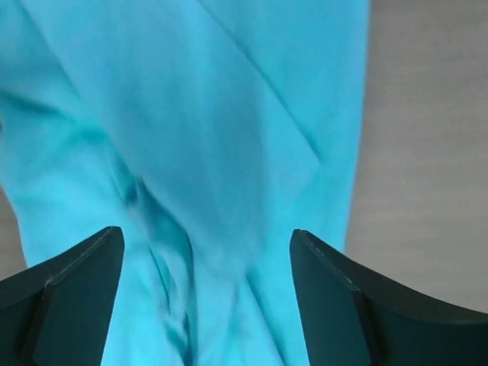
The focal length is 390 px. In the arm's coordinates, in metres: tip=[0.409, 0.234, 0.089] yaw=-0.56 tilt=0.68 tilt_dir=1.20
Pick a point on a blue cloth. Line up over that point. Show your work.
Blue cloth: pixel (175, 97)
Where the gripper would land: (223, 203)
Gap right in the image ≈ -0.026 m
Gap up in the image ≈ 0.056 m
Image right, in the arm's axes = (cos(yaw), sin(yaw)) = (cos(-0.56), sin(-0.56)) = (0.847, -0.531)
Image up, in the arm's axes = (-sin(yaw), cos(yaw)) = (0.531, 0.847)
Move = gap right · image right + gap up · image up = -0.026 · (0.847, -0.531) + 0.056 · (0.531, 0.847) = (0.008, 0.061) m
Target = tip + move = (0.409, 0.234) + (0.008, 0.061) = (0.417, 0.295) m
Distance to move = √(0.008² + 0.061²) = 0.062 m
Lined up before the move (within 0.02 m)? 0.062 ≥ 0.02, so no
